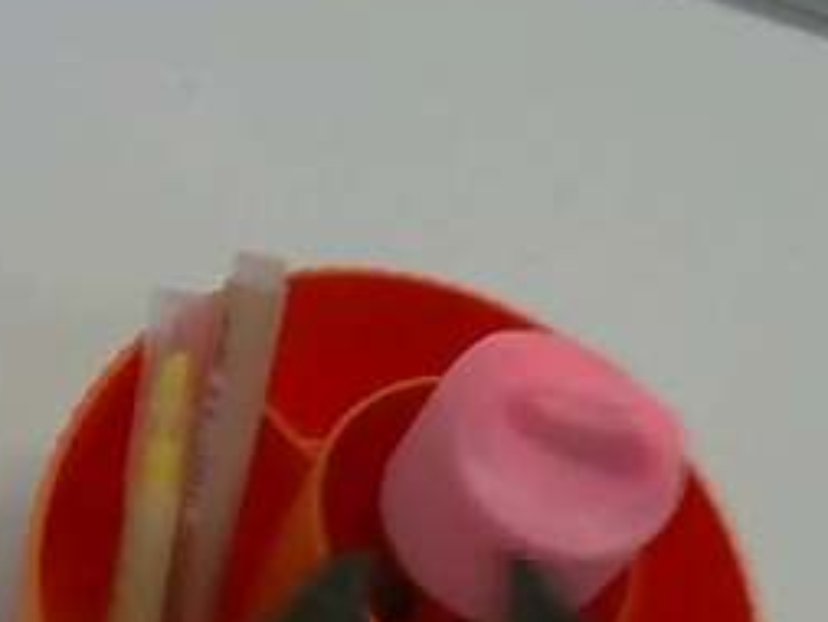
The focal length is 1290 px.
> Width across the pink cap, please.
Looks like 40 millimetres.
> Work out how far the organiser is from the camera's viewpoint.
It's 290 millimetres away.
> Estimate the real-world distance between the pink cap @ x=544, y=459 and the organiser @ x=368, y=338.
Estimated: 102 millimetres.
